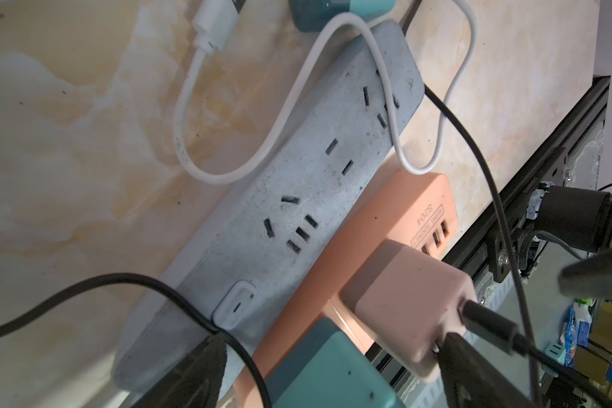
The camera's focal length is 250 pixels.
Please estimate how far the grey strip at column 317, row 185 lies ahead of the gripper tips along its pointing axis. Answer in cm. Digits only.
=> 4
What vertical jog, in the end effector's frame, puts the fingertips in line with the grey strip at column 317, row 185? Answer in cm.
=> 5 up
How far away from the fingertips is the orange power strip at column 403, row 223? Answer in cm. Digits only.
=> 8
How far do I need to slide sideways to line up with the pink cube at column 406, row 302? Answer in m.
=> 0.03 right
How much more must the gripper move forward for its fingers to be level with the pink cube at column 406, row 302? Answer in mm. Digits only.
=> 14
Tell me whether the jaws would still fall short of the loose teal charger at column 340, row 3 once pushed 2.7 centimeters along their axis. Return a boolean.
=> True
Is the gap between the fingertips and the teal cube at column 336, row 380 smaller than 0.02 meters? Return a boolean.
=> True
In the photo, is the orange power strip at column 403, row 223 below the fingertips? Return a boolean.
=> False
